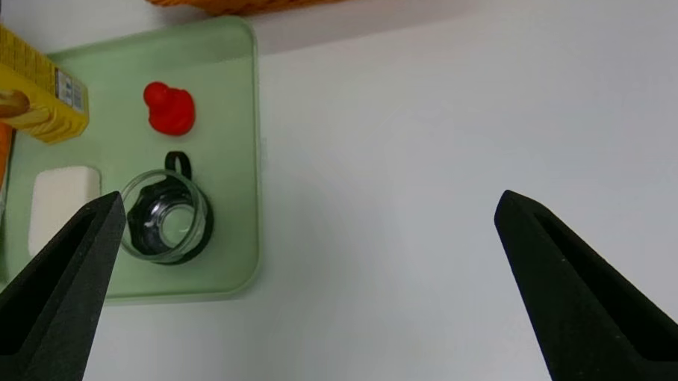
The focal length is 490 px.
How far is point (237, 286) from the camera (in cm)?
41.2
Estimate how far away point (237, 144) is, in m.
0.44
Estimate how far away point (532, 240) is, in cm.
10.1
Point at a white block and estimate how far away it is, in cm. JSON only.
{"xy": [69, 184], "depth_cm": 44.7}
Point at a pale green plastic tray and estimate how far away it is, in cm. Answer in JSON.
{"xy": [198, 55], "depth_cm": 47.3}
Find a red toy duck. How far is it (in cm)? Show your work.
Pixel: (168, 100)
Opposite edges: (169, 87), (169, 134)
Apparent size = 134 - 87 = 47 px
Real size ≈ 4.2 cm
Depth = focal length * real size / apparent size = 490 * 4.2 / 47 = 43.8 cm
